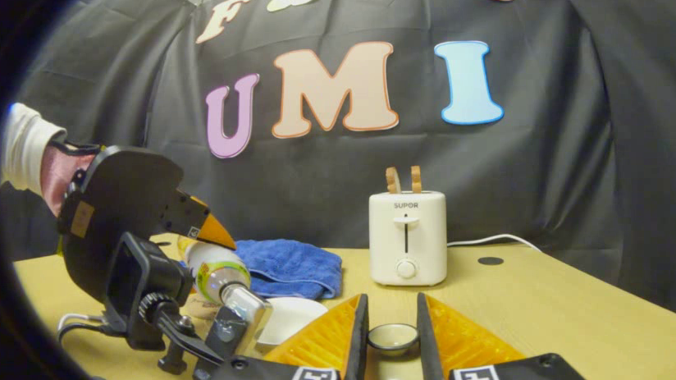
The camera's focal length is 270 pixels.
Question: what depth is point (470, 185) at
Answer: 60.1 centimeters

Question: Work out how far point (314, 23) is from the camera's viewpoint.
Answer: 75.6 centimeters

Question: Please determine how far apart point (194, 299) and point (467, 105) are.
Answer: 77.0 centimeters

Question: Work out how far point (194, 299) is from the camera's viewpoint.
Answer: 32.8 centimeters

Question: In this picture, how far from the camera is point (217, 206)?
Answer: 86.4 centimeters

